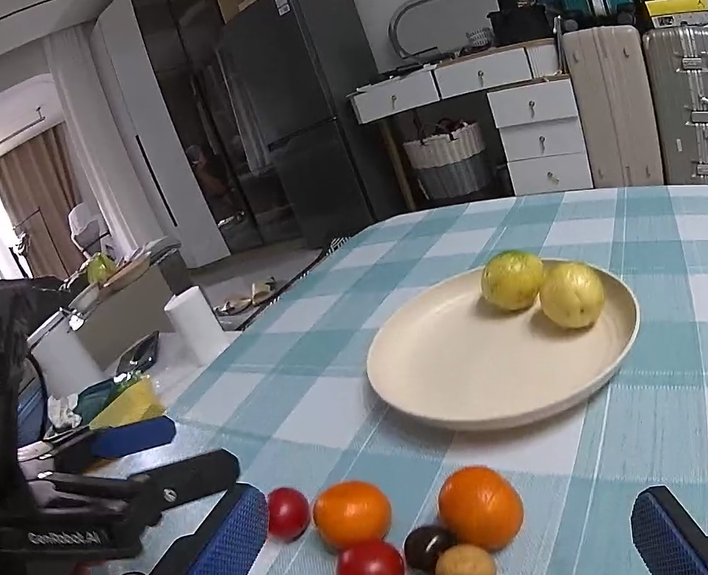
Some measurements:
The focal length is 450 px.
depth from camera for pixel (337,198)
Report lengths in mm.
Estimated at 2461 mm.

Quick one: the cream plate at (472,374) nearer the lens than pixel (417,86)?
Yes

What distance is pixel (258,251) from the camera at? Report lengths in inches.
It's about 133.6 in away.

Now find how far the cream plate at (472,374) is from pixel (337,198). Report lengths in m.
Straight line: 2.233 m.

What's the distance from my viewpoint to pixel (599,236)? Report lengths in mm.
435 mm from the camera.

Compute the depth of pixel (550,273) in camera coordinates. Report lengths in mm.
Estimated at 305 mm.

